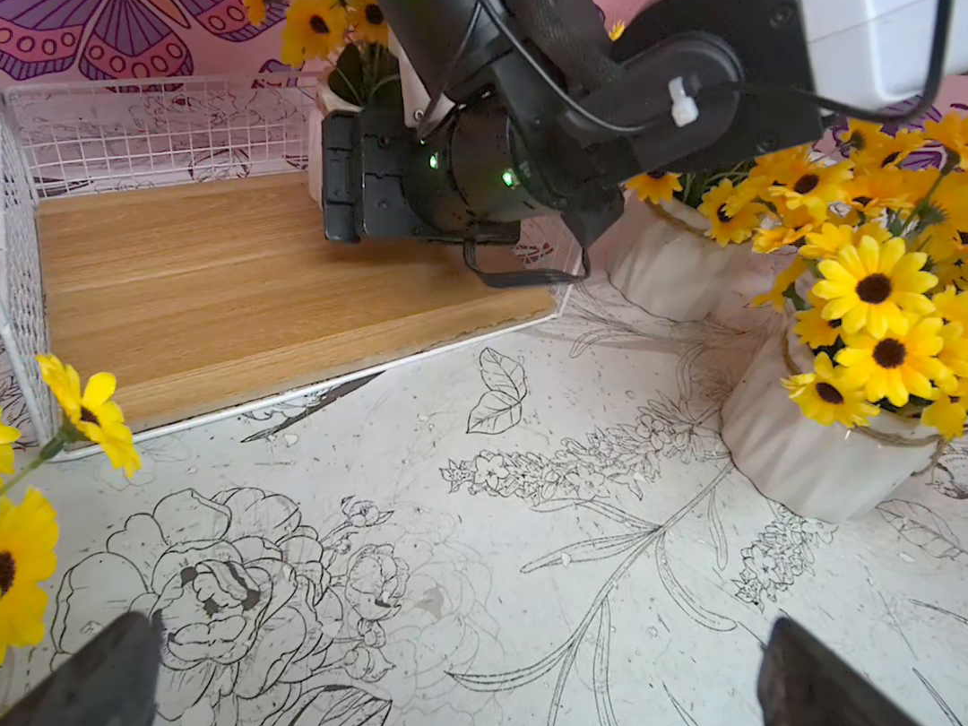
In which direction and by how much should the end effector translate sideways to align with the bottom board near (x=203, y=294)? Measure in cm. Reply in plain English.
The side-to-side move that centers the gripper on the bottom board near (x=203, y=294) is 15 cm to the left.
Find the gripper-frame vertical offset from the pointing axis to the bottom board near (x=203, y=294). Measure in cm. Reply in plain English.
The TCP, moving up or down in the gripper's frame to center on the bottom board near (x=203, y=294), needs to go 6 cm down.
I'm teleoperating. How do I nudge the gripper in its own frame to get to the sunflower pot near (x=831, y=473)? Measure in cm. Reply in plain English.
In the end effector's own frame, reaching the sunflower pot near (x=831, y=473) takes a move of 19 cm to the right, 12 cm down and 17 cm forward.
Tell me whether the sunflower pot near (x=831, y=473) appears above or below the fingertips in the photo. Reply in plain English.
In the photo, the sunflower pot near (x=831, y=473) is above the fingertips.
